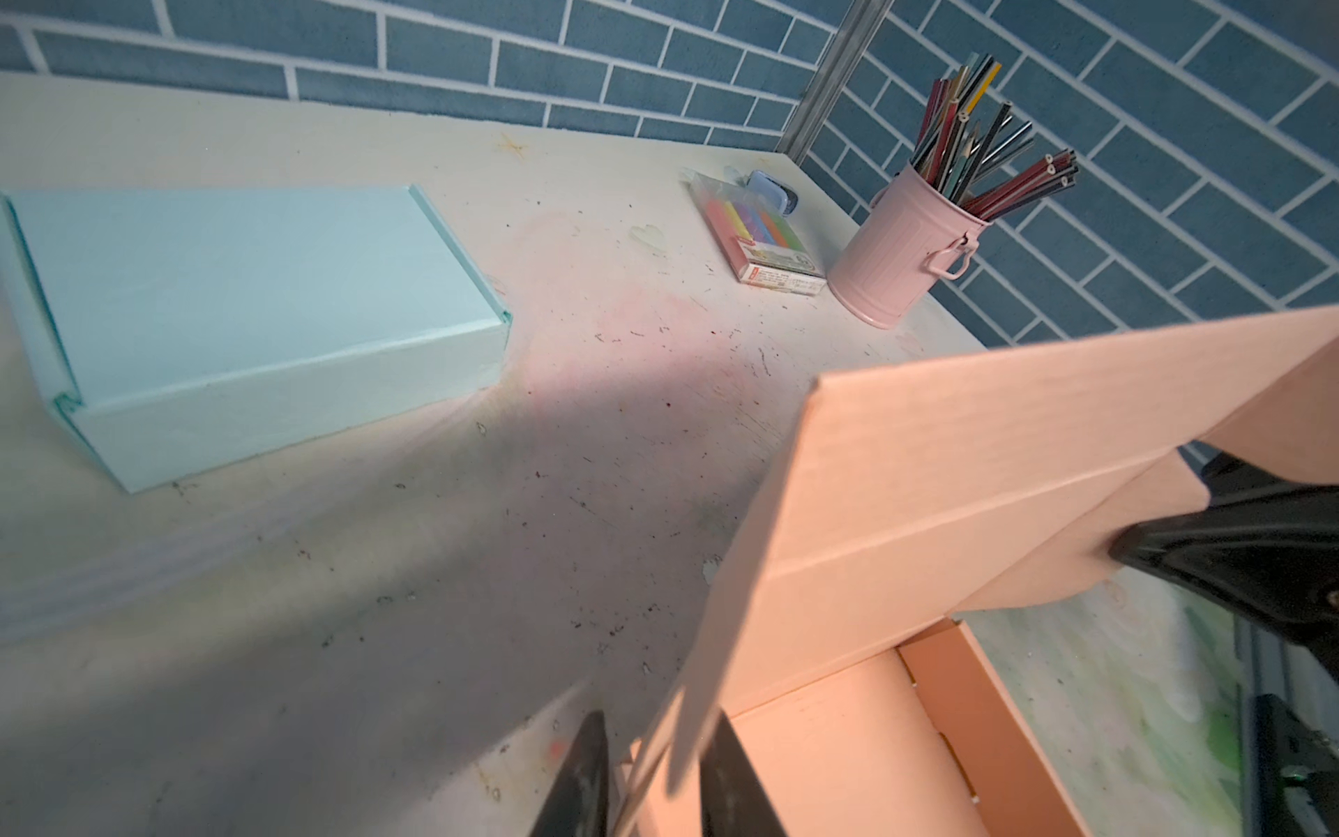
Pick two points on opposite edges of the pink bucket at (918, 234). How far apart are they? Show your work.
Real size: about 8.6 cm
Opposite edges: (862, 225), (936, 279)
Size in pixels = sqrt((936 - 862)^2 + (279 - 225)^2) = 92 px
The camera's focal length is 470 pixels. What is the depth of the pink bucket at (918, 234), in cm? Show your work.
Distance = focal length * real size / size in pixels = 470 * 8.6 / 92 = 43.9 cm
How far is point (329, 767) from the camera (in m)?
0.152
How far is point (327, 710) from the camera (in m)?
0.160
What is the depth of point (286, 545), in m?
0.182
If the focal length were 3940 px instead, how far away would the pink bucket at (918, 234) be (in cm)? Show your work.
Distance = focal length * real size / size in pixels = 3940 * 8.6 / 92 = 368.3 cm
